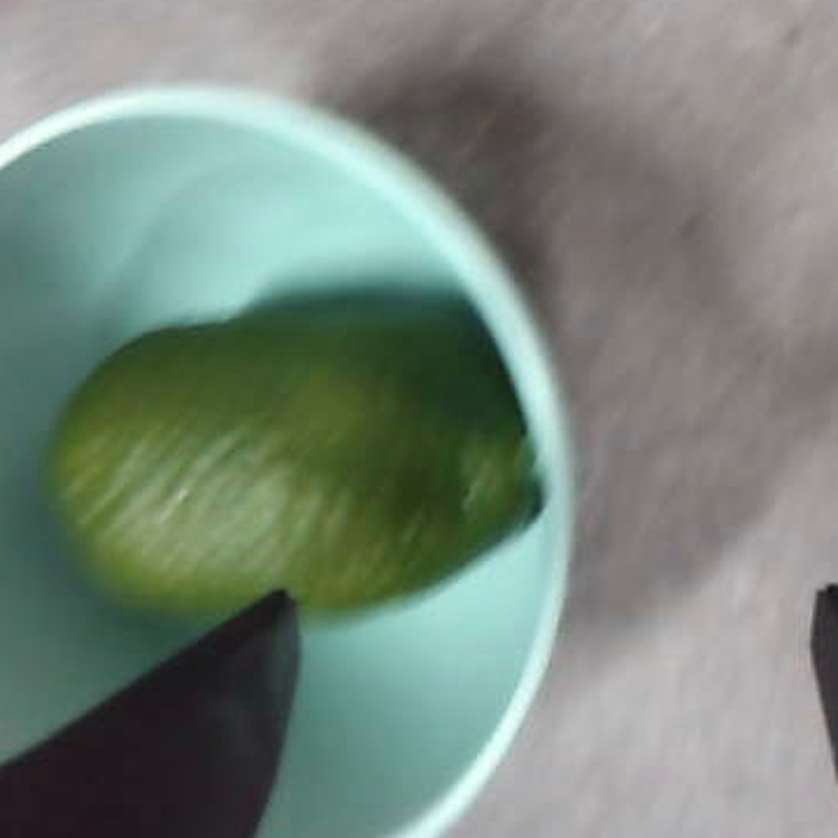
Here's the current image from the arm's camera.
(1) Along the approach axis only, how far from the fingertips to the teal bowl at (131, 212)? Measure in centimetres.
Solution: 7.5
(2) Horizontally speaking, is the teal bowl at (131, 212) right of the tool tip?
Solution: No.
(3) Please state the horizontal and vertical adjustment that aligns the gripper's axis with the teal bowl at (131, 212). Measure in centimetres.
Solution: 7.3 left, 3.2 up
